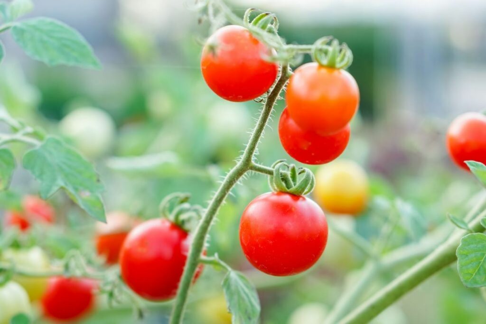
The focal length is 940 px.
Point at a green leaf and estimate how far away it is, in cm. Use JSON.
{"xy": [53, 43], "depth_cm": 30.9}
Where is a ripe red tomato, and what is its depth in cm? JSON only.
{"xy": [283, 233], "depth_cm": 28.5}
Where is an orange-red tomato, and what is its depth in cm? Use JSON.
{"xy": [237, 64], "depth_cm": 26.1}
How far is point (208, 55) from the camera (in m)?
0.27
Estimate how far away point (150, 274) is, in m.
0.33
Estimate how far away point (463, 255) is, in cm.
28.4
